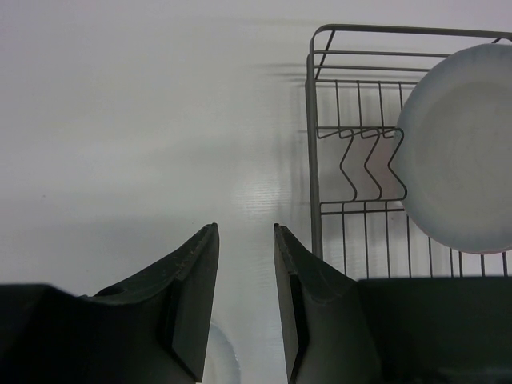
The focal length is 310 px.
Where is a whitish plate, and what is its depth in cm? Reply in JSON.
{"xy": [454, 156], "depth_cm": 32.0}
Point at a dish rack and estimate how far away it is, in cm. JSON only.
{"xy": [360, 86], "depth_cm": 42.8}
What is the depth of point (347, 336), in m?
0.044
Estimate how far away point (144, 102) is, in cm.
38.9
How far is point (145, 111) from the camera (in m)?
0.388
